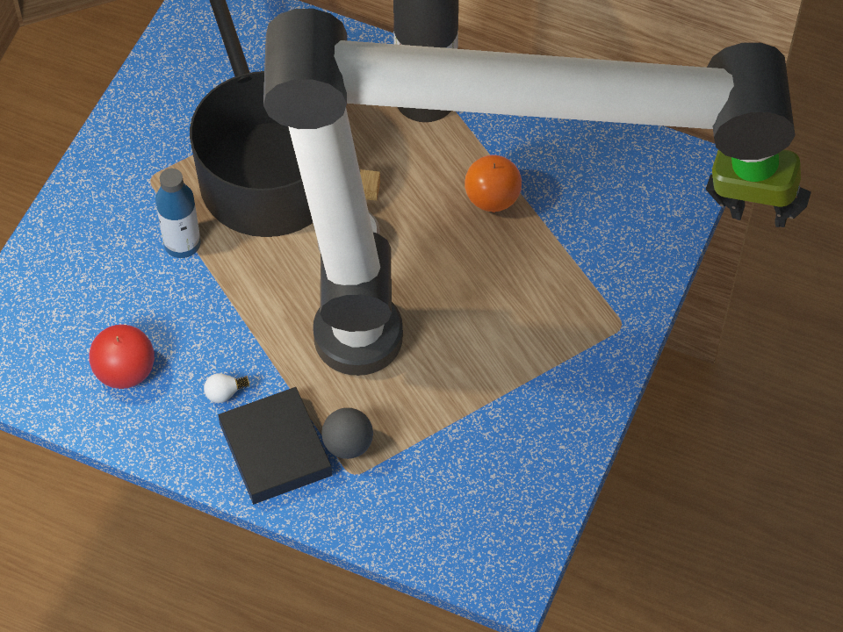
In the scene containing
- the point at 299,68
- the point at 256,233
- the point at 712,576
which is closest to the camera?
the point at 299,68

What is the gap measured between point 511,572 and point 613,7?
33.70 inches

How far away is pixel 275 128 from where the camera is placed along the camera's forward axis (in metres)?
2.948

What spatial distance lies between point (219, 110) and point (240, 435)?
0.492 m

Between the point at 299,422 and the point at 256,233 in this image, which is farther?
the point at 256,233

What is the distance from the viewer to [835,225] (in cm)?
376.6

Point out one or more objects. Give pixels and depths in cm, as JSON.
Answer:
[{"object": "pot", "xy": [246, 151], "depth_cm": 292.7}, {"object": "box", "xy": [275, 445], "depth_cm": 265.6}]

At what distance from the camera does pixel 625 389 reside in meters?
2.733

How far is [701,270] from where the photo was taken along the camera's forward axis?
3399mm

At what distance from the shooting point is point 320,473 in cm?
264.6

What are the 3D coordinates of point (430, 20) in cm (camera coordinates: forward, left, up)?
(277.0, -1.2, 39.2)

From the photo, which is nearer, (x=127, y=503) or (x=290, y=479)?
(x=290, y=479)

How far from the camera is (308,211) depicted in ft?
9.312

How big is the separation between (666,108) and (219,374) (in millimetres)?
733

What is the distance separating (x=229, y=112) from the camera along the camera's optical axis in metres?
2.905

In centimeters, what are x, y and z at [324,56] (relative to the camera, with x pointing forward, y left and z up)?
(224.5, 10.4, 27.9)

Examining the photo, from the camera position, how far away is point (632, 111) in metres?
2.300

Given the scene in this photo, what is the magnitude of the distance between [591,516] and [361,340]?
0.883 meters
